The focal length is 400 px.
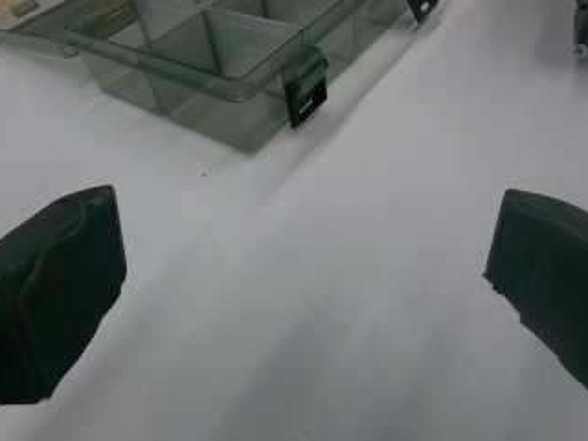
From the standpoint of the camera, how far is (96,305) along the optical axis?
0.264ft

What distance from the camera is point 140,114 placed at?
0.223 m

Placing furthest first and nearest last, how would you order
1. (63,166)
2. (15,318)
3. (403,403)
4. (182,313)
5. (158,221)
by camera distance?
(63,166), (158,221), (182,313), (403,403), (15,318)

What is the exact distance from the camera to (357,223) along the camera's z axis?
0.536 feet

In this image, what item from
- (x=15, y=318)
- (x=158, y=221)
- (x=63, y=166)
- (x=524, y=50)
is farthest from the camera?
(x=524, y=50)

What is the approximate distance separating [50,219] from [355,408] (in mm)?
98

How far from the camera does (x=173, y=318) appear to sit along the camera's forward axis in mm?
142

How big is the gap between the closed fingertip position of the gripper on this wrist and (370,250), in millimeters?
48

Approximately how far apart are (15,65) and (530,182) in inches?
13.03

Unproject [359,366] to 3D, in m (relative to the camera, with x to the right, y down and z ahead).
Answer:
(0.021, 0.046, 0.127)

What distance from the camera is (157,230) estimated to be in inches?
6.65

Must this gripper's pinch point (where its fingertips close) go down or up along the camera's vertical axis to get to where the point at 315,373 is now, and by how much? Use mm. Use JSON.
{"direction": "down", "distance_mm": 42}

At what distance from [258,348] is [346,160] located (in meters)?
0.095

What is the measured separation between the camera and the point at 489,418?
4.56 inches

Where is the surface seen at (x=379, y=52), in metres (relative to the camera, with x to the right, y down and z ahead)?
(0.051, -0.102, 0.242)

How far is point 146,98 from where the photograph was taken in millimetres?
214

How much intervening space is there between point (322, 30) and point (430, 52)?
0.084 m

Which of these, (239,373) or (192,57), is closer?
(239,373)

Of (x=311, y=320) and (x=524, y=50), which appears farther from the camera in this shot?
(x=524, y=50)

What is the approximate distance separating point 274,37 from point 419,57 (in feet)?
0.305

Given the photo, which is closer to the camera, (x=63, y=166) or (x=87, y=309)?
(x=87, y=309)

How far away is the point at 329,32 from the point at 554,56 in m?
0.131

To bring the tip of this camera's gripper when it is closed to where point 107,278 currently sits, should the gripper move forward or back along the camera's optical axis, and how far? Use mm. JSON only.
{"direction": "back", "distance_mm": 28}

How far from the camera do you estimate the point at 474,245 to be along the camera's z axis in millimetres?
153

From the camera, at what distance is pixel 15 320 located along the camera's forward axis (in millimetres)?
61

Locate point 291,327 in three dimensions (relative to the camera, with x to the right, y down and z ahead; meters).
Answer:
(-0.001, 0.037, 0.137)

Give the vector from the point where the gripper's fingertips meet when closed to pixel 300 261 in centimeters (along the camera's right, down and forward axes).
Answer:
(-0.3, 0.9, 4.1)
